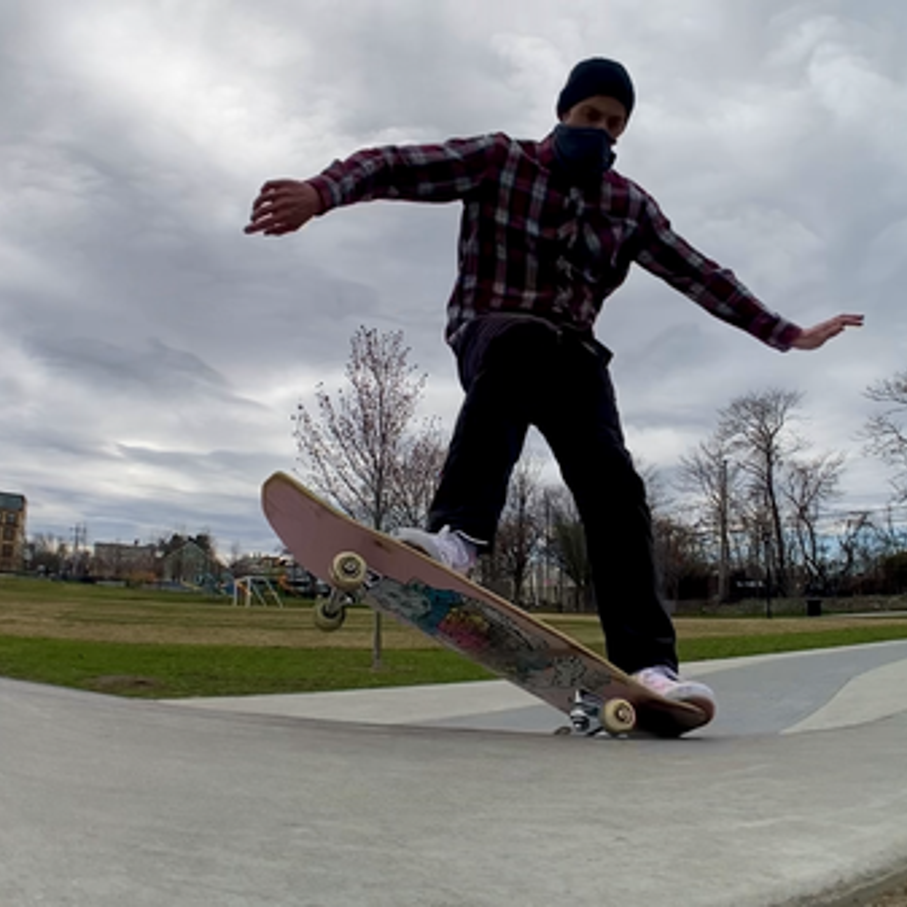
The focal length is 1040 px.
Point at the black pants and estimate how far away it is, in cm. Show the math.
Pixel: (585, 461)
Edge pixels: (477, 318), (668, 666)
Span in the image = sqrt((668 - 477)**2 + (666 - 318)**2) = 397 px
True span ~ 80.4 cm
Depth = focal length * true span / span in the image = 1040 * 80.4 / 397 = 210.6 cm
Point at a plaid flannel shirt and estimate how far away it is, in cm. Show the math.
Pixel: (539, 235)
Edge pixels: (329, 165), (787, 321)
Span in the image = sqrt((787 - 329)**2 + (321 - 165)**2) = 484 px
True span ~ 98.4 cm
Depth = focal length * true span / span in the image = 1040 * 98.4 / 484 = 211.4 cm
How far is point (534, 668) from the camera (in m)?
2.197
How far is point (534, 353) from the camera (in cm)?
200.1
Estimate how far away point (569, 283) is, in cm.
212.2
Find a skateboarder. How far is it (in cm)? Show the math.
Pixel: (547, 332)
Edge pixels: (493, 138), (649, 687)
Span in the image = sqrt((649 - 493)**2 + (687 - 138)**2) = 571 px
True span ~ 115.5 cm
Depth = focal length * true span / span in the image = 1040 * 115.5 / 571 = 210.4 cm
